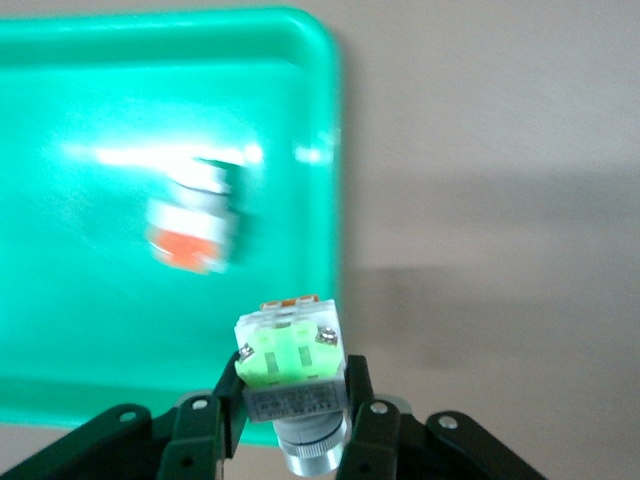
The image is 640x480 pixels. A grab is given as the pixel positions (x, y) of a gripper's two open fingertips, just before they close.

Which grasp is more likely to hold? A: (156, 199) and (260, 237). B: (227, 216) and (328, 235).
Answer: A

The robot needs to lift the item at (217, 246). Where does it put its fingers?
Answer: [[159, 200], [256, 222]]

